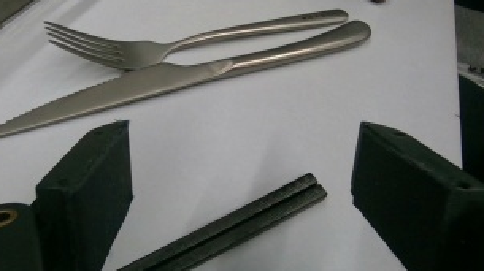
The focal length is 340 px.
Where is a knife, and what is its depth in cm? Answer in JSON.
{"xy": [164, 78], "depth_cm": 18.6}
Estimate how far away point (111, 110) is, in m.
0.17
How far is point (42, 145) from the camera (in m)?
0.16
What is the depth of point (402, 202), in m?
0.08
